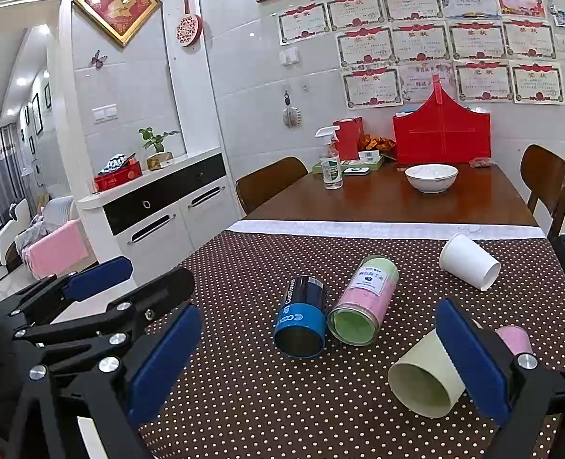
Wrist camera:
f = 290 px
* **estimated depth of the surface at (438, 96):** 92.3 cm
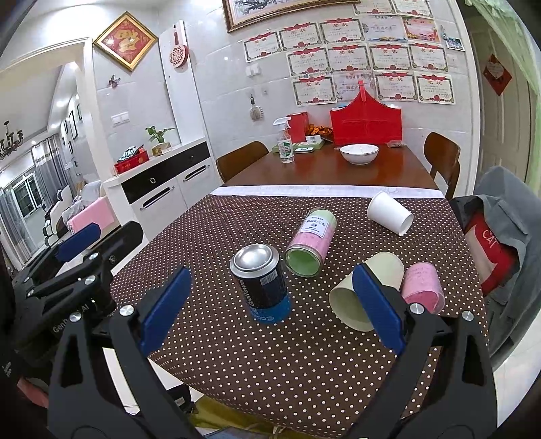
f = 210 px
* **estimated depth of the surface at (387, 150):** 88.7 cm
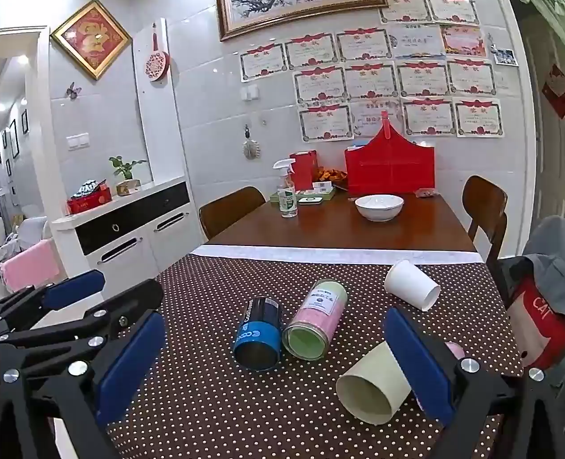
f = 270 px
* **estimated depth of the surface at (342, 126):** 133.0 cm
